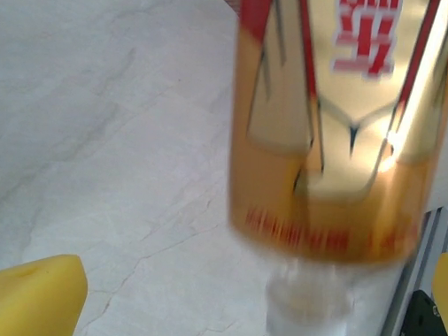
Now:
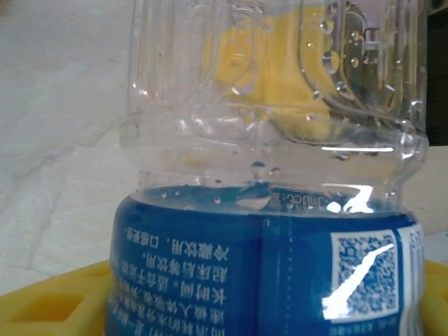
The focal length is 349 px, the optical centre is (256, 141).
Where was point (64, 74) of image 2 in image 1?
[37, 93]
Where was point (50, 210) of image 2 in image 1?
[30, 228]
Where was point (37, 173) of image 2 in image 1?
[14, 195]
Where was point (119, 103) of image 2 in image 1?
[98, 111]
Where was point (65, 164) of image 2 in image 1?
[43, 181]
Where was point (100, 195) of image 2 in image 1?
[81, 207]
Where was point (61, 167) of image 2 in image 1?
[39, 185]
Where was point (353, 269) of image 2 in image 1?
moved
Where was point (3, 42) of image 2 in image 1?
out of view
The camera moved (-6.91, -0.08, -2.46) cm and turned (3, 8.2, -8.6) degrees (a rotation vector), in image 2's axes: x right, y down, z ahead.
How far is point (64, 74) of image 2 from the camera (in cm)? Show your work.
In image 1: (37, 93)
Lens distortion: small
With the camera's turn undone = (37, 93) rotated by (-3, -8.2, 8.6) degrees = (-28, 68)
Disparity in x = -28 - 64 = -92 px
Pixels from centre = -28 - 256 = -284 px
Depth = (focal length * move right - pixels from centre * move ahead) / disparity = (349 * (-6.91) - (-284) * (-2.46)) / (-92) = (-2411.59 - 698.64) / (-92) = -3110.23 / (-92) = 33.8 cm
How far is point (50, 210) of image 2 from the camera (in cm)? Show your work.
In image 1: (30, 228)
Lens distortion: small
With the camera's turn undone = (30, 228) rotated by (-3, -8.2, 8.6) degrees = (-66, 215)
Disparity in x = -66 - 50 = -116 px
Pixels from centre = -66 - 256 = -322 px
Depth = (focal length * move right - pixels from centre * move ahead) / disparity = (349 * (-6.91) - (-322) * (-2.46)) / (-116) = (-2411.59 - 792.12) / (-116) = -3203.71 / (-116) = 27.6 cm
